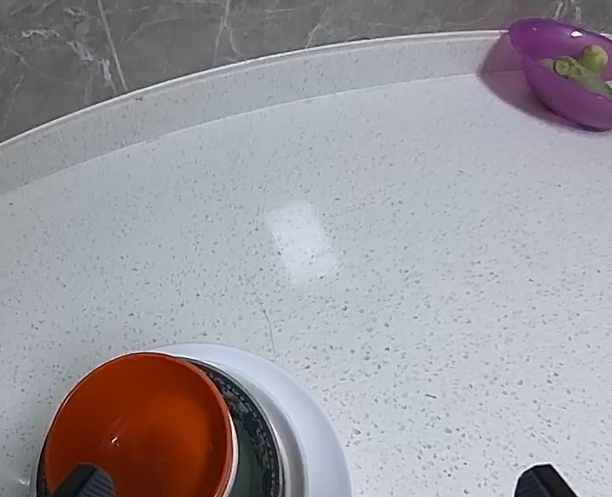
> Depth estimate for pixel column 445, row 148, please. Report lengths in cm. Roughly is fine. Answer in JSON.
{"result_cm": 48}
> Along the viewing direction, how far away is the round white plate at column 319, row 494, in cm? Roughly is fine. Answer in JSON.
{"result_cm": 26}
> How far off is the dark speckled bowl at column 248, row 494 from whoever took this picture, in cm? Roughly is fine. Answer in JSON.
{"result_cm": 22}
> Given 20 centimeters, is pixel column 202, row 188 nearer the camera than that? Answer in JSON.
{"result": false}
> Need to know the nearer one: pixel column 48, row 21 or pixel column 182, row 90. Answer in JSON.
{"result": "pixel column 48, row 21"}
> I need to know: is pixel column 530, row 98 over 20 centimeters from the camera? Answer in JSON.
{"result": true}
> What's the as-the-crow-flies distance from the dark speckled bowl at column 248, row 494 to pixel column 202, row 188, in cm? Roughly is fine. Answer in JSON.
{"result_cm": 30}
